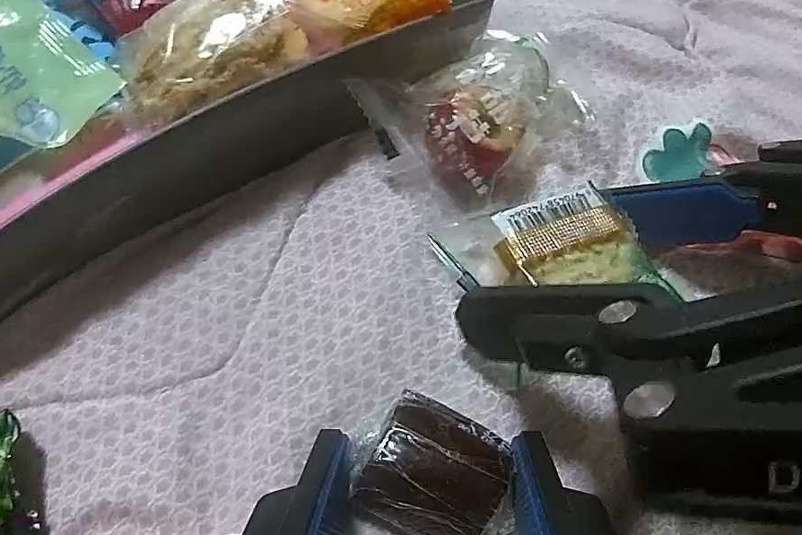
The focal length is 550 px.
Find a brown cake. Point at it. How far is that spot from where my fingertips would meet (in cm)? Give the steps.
Where the fingertips would meet: pixel (434, 448), depth ≈ 13.1 cm
Brown cake: pixel (431, 480), depth ≈ 10.6 cm
Ahead = object depth - fingertip depth = 10.6 - 13.1 = -2.5 cm
Right of the fingertips ≈ 0.0 cm
Down from the fingertips ≈ 0.0 cm
Straight-line distance = √(ahead² + right² + down²) = √((-2.5)² + 0.0² + 0.0²) = 2.5 cm
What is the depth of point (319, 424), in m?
0.126
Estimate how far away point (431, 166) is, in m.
0.164
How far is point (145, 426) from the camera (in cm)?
11.6
